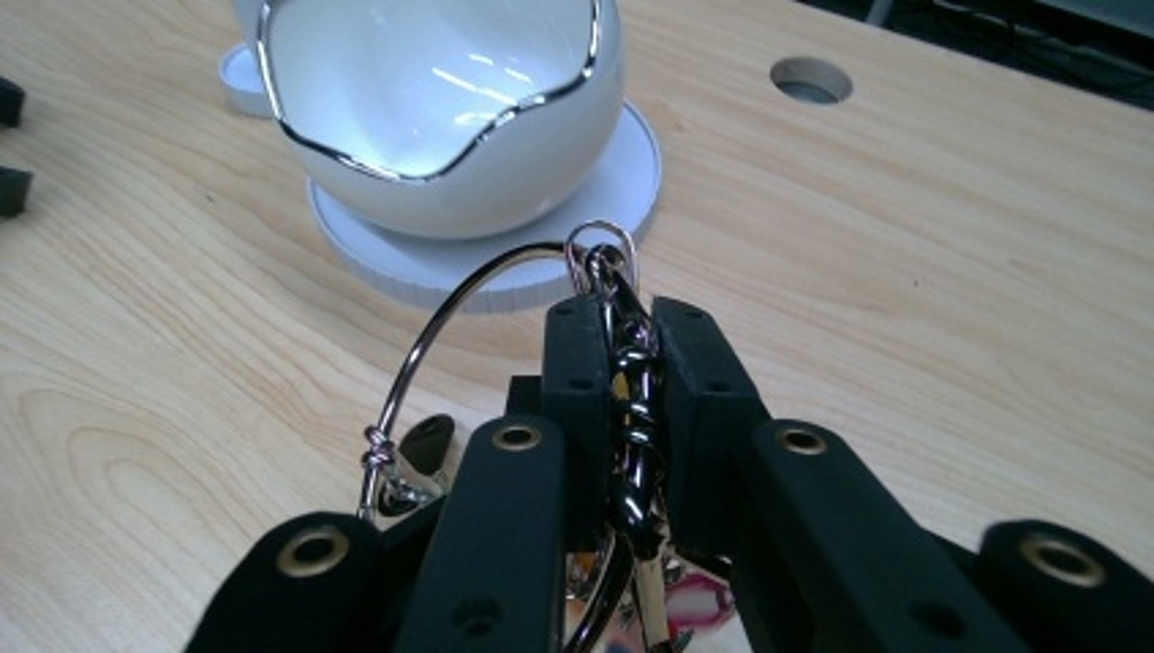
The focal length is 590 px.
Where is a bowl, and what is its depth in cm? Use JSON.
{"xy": [447, 99], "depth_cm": 27.6}
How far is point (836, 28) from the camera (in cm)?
38.9
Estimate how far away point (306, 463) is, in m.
0.212
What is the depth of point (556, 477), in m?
0.067
